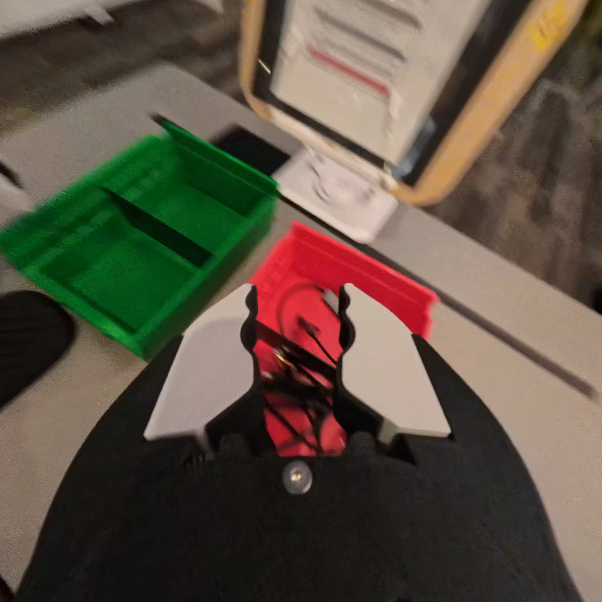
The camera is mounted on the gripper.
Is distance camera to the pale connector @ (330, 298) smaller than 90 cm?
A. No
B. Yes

B

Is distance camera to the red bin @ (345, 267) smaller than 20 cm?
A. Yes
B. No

B

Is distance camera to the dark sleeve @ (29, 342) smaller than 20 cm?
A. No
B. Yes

A

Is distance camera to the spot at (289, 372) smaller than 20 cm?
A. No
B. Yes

A

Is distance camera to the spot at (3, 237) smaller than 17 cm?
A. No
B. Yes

A

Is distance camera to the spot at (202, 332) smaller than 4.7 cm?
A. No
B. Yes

A

